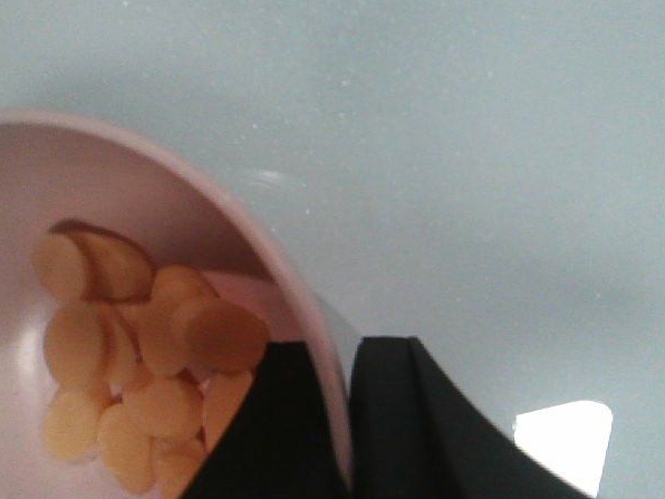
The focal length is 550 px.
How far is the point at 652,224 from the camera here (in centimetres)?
14.4

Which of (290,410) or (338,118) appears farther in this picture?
(338,118)

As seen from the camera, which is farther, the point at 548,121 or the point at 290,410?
the point at 548,121

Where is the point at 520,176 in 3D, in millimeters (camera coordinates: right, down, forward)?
(51, -20, 149)

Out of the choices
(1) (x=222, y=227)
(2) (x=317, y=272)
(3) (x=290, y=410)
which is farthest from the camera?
(2) (x=317, y=272)

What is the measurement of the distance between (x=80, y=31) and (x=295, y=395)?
0.449ft

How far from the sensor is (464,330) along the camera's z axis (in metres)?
0.154

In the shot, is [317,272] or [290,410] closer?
[290,410]

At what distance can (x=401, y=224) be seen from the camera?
0.155m

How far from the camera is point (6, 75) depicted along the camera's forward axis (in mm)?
172

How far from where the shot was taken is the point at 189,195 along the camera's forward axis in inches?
5.25

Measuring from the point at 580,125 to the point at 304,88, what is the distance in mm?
76

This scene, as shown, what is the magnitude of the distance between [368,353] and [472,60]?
8.9cm

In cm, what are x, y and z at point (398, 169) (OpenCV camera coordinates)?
(1.9, -2.3, 15.5)

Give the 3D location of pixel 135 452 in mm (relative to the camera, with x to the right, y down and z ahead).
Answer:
(-52, 53, 147)

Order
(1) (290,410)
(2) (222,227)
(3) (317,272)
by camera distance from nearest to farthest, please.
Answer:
(1) (290,410) → (2) (222,227) → (3) (317,272)

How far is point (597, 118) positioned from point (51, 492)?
0.177 m

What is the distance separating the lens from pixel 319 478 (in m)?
0.074

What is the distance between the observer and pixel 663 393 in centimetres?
14.6

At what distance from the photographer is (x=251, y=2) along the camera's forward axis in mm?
159

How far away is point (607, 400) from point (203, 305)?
0.357 feet

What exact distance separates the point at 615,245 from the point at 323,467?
0.107 metres

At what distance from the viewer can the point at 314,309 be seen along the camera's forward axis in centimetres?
14.8
